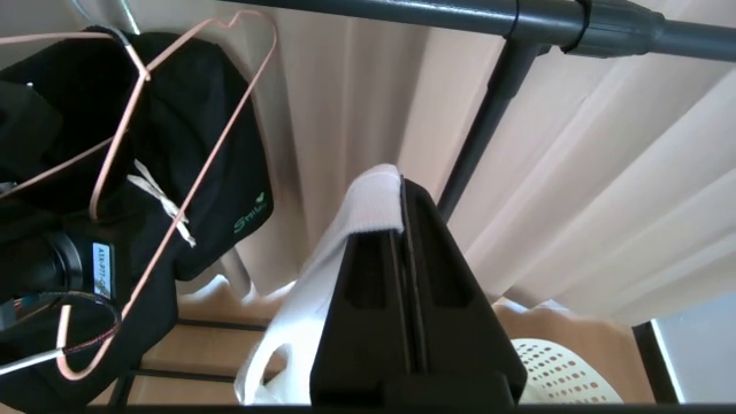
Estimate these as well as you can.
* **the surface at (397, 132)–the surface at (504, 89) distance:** 366mm
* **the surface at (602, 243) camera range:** 912mm
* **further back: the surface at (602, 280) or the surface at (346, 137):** The surface at (602, 280)
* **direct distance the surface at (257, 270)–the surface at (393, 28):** 856mm
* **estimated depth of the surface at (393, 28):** 485mm
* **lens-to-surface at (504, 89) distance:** 270mm
